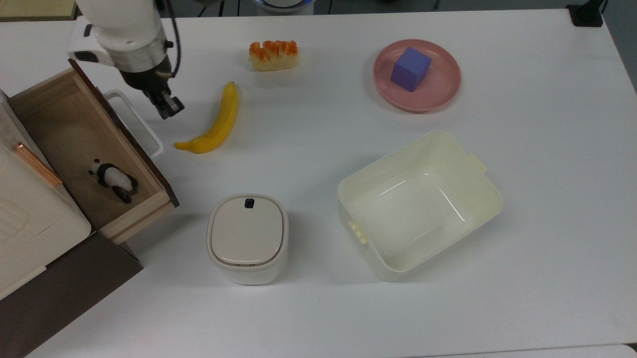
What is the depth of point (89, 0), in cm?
49.8
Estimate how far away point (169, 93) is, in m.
0.702
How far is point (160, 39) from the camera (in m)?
0.603
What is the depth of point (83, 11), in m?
0.522
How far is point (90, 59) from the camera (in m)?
0.610
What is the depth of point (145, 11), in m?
0.543
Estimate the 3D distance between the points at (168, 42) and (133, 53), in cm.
6.0
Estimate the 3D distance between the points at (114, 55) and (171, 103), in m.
0.130
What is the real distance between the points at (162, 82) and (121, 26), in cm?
14.4
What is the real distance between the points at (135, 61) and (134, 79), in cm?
5.3
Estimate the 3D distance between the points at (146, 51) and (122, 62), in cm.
3.7
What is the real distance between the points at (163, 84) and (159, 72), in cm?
3.0
